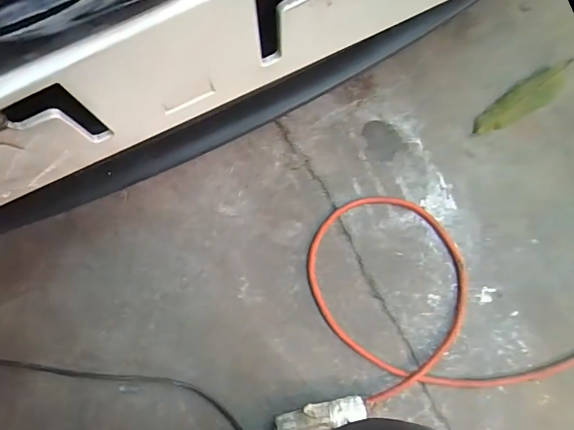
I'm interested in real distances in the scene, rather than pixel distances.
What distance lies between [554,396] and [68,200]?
2.171 ft

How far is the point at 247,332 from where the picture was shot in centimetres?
57.6

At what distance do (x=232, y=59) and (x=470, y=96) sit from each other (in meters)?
0.470

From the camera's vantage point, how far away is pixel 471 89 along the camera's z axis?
0.625 m

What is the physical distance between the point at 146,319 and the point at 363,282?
304 mm

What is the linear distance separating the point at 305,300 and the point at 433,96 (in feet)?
1.124

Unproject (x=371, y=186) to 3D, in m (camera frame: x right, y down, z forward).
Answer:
(0.117, -0.040, 0.598)

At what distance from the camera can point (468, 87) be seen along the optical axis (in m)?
0.626

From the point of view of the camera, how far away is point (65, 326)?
56.7cm

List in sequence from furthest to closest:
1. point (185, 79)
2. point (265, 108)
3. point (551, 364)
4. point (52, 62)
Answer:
1. point (551, 364)
2. point (265, 108)
3. point (185, 79)
4. point (52, 62)

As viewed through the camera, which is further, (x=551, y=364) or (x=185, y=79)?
(x=551, y=364)

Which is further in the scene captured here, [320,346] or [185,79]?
[320,346]

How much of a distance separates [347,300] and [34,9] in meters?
0.497

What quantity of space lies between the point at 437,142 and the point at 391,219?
5.06 inches

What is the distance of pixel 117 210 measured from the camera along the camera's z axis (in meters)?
0.588

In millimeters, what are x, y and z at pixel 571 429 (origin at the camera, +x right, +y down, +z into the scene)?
(371, 281, 583)

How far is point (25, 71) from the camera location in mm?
198

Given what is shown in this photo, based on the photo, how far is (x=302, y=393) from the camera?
57.2 centimetres

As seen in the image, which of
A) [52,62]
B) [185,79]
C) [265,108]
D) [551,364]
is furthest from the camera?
[551,364]

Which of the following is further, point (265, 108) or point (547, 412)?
point (547, 412)

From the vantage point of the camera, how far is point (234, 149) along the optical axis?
62.0cm

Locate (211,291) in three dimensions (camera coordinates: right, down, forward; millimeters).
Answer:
(-106, 107, 584)

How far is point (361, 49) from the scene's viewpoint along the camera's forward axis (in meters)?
0.455
